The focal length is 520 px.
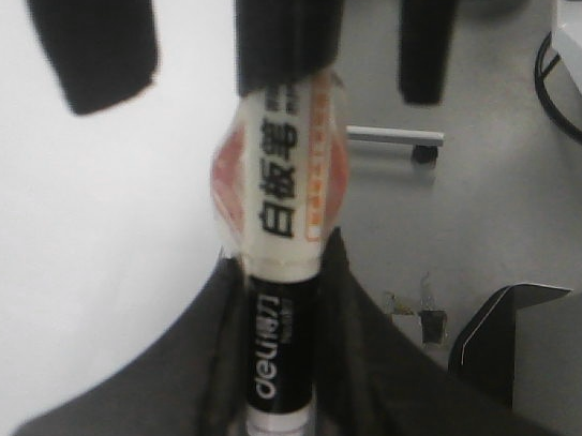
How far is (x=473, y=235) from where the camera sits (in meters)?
1.111

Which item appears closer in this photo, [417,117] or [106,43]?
[106,43]

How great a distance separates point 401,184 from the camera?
1.200 meters

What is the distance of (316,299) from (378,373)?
0.089ft

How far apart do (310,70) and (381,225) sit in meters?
1.104

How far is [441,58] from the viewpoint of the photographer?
0.346 ft

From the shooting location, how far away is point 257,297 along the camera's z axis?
0.325 feet

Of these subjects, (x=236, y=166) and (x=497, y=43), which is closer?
(x=236, y=166)

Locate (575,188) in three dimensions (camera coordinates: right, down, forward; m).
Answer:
(0.592, -0.064, 1.111)

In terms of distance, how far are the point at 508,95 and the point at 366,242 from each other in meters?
0.500

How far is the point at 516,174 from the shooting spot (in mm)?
1152

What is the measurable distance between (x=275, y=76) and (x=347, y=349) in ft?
0.144

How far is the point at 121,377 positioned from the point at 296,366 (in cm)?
4.0

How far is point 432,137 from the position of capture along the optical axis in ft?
3.688

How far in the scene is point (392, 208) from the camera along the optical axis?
3.864 feet

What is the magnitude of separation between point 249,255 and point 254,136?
2.3 centimetres

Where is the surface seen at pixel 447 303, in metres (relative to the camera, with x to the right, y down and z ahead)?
(0.308, 0.168, 1.061)

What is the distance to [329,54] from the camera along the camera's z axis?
0.081 meters

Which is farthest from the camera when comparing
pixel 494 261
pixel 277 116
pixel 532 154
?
pixel 532 154

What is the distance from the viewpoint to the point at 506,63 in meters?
1.284

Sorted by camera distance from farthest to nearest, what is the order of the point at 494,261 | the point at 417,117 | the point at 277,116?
the point at 417,117 → the point at 494,261 → the point at 277,116

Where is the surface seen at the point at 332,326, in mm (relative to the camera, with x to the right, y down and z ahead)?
(7, 19, 95)

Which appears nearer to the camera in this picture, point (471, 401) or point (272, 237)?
point (471, 401)
